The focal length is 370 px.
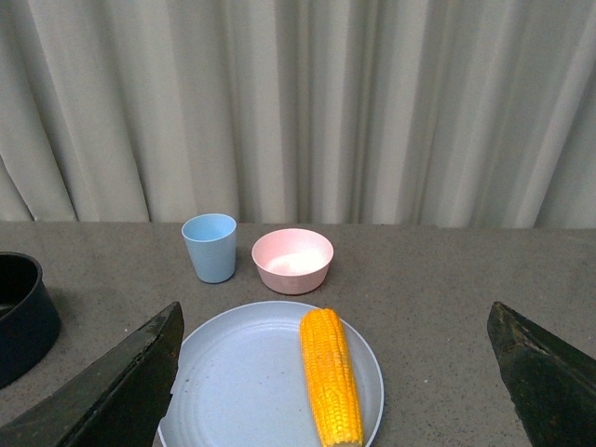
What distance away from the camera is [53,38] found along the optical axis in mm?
531

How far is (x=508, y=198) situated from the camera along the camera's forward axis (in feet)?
2.236

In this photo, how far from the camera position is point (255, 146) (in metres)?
0.654

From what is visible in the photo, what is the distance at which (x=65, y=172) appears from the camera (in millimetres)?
679

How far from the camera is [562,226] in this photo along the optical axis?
2.273 feet

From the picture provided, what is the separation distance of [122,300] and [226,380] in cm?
21.9

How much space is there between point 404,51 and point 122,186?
0.531m

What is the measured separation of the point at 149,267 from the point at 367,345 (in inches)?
14.33

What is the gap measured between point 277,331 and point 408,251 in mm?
274

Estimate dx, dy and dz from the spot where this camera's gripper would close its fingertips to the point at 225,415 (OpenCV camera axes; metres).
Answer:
(-0.079, 0.162, 0.262)

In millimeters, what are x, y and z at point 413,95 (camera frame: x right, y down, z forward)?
(182, -211, 586)

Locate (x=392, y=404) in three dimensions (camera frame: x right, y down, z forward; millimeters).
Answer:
(96, 179, 375)

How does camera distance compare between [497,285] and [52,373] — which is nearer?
[52,373]

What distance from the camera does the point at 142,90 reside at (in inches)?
23.51

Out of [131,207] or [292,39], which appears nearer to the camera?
[292,39]

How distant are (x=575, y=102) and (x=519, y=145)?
0.325ft

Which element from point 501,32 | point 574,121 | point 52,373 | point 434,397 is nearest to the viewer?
point 434,397

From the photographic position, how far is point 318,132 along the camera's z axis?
2.130ft

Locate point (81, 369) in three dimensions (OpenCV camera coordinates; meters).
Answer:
(-0.249, 0.162, 0.422)

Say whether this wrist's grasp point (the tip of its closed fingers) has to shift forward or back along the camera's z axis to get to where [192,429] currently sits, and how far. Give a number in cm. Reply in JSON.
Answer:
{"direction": "forward", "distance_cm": 24.6}

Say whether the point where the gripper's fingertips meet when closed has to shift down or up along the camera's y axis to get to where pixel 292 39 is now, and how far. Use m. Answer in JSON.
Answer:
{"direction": "up", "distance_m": 0.314}

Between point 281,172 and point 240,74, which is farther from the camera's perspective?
point 281,172

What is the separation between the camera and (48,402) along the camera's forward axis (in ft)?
0.212

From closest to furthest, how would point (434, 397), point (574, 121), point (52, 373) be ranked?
point (434, 397) → point (52, 373) → point (574, 121)

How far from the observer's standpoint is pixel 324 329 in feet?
1.296

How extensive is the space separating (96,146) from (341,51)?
0.432m

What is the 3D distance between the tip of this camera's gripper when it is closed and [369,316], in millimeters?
405
